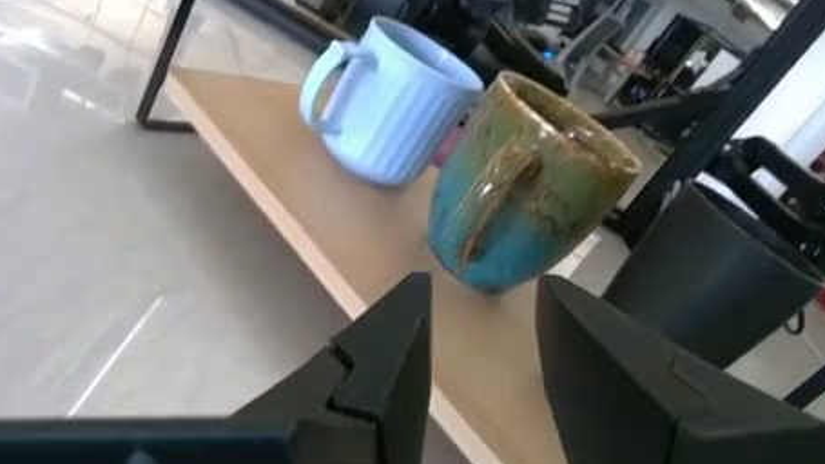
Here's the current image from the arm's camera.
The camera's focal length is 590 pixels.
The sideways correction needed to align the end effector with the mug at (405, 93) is 28 millimeters to the left.
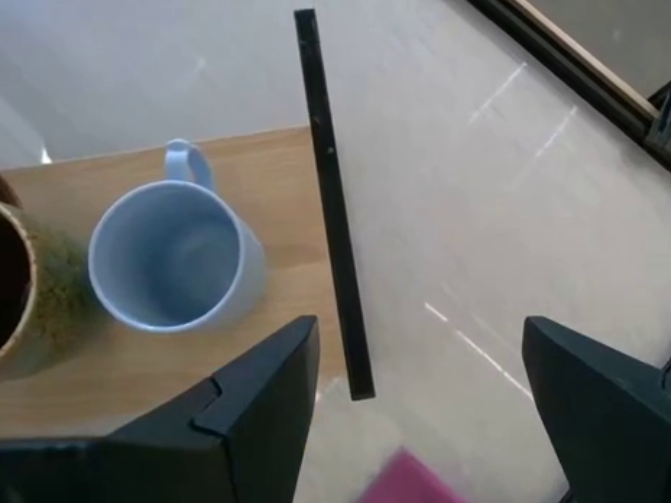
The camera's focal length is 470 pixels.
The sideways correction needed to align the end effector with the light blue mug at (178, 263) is 170 millimeters to the left.
